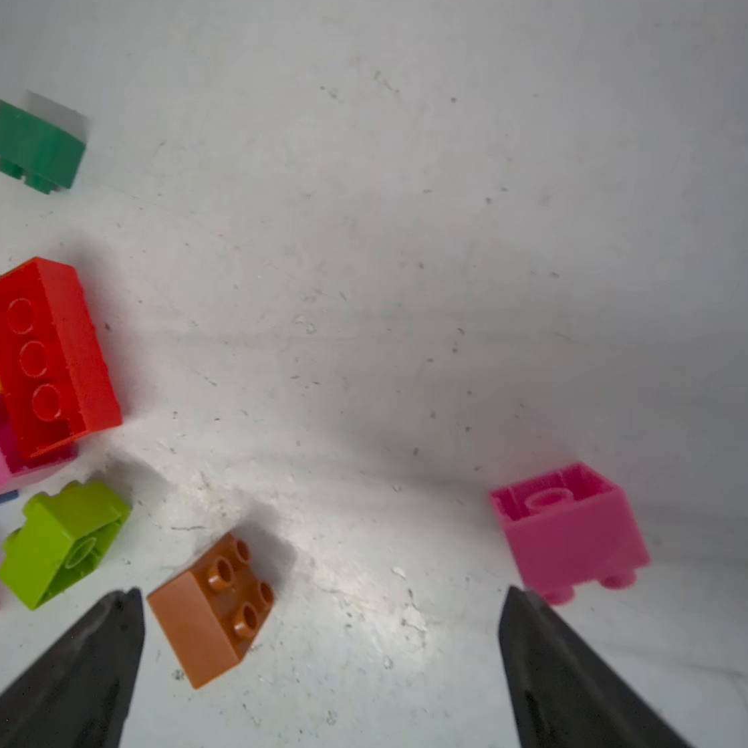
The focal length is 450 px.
- Estimate the distance between the camera and the pink brick seen at (567, 520). I need it in cm.
- approx. 11.7 cm
- Is the pink brick seen at (567, 520) left or right of the gripper, and by how much? I need it in cm.
- 6.3 cm right
- How far am I from the orange lego brick seen at (211, 606), measured at the fingertips? I need it in cm.
- approx. 6.0 cm
